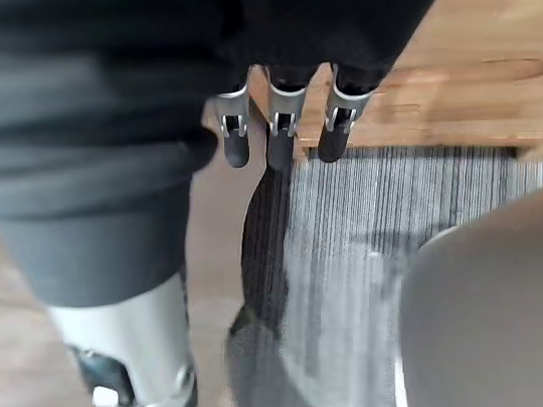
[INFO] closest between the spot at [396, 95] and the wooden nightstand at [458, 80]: The wooden nightstand at [458, 80]
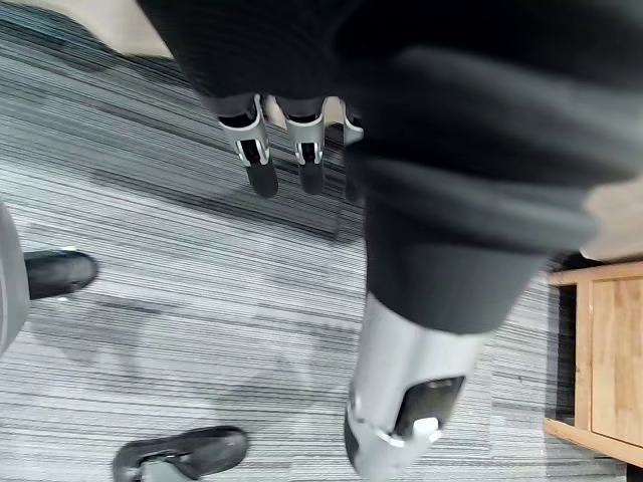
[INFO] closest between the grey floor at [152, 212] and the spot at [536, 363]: The grey floor at [152, 212]
